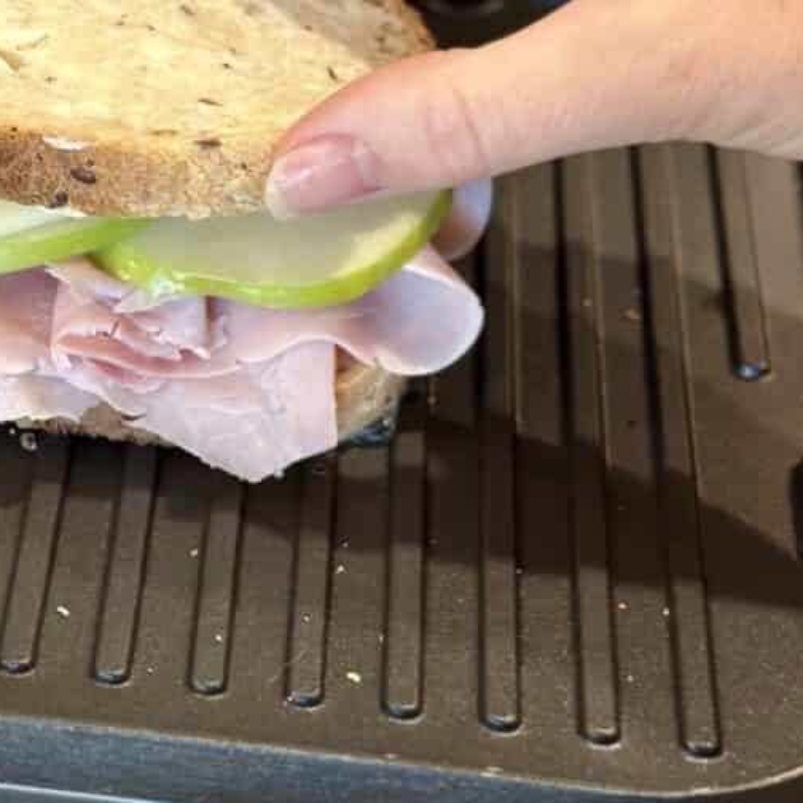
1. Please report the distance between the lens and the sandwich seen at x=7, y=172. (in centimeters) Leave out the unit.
47.3
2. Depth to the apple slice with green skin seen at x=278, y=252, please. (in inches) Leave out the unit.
18.6
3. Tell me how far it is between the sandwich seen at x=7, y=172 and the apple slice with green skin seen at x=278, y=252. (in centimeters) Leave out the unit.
4.3
